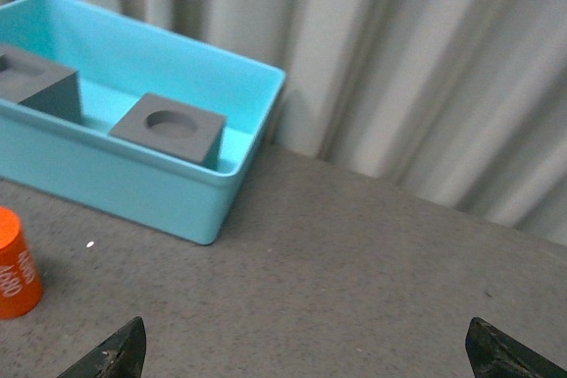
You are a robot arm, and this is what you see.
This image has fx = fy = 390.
The Euclidean distance from the gripper fingertips to the blue box @ 173,182 is 26.1 cm.
